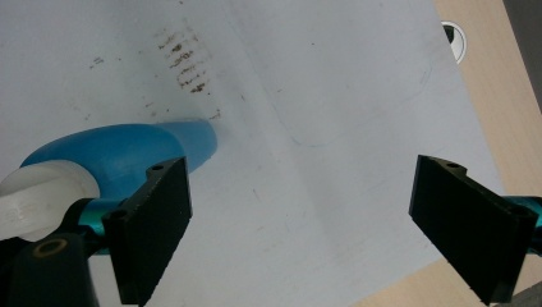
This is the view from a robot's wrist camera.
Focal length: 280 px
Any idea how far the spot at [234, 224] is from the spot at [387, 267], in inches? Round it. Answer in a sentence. A straight line from the spot at [234, 224] to the spot at [387, 267] would be 8 in long.
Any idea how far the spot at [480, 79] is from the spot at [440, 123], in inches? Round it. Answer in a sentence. A straight line from the spot at [480, 79] to the spot at [440, 123] would be 3 in long.
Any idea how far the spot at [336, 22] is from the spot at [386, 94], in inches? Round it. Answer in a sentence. A straight line from the spot at [336, 22] to the spot at [386, 94] would be 4 in long.
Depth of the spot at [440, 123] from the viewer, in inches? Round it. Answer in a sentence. Along the camera's viewing axis, the spot at [440, 123] is 12 in out.
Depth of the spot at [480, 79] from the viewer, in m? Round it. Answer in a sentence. The distance between the lens and the spot at [480, 79] is 0.33 m.
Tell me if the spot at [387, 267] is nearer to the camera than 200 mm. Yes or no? No.
